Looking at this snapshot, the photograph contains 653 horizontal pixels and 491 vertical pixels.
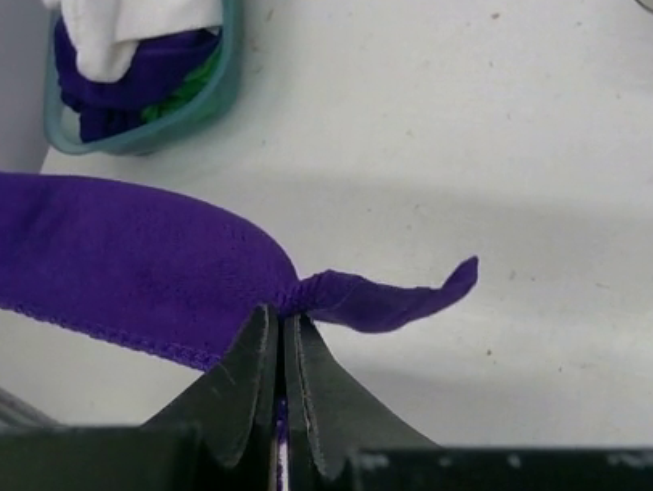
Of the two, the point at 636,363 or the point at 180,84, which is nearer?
the point at 636,363

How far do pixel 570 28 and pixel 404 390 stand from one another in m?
0.322

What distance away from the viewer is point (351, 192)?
22.89 inches

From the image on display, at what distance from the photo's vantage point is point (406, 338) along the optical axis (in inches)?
20.47

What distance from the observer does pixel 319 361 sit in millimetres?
106

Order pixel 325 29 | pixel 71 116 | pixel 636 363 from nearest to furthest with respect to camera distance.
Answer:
pixel 636 363, pixel 325 29, pixel 71 116

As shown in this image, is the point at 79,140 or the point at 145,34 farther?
the point at 79,140

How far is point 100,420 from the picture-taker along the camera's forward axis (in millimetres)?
657

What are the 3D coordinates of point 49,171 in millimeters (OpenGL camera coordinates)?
(-373, 99, -826)

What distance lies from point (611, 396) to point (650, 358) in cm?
3.6

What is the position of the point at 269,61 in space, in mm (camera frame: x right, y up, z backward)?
(-62, 196, -675)

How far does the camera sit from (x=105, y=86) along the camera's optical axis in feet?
2.053

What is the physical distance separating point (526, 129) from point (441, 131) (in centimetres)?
7.2

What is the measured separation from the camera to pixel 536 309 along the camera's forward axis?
478 millimetres

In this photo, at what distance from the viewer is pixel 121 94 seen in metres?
0.624

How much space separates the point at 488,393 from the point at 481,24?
316mm

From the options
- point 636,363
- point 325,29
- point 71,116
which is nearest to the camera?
point 636,363

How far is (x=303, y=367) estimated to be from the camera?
0.336 ft

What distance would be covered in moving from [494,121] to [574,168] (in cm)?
7.9

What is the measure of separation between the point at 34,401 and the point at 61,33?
41.5 centimetres

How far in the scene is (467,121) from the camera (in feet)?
1.788

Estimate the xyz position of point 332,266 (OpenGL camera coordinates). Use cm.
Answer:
(0.4, -1.9, -57.1)

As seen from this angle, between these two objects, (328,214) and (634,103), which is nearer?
(634,103)
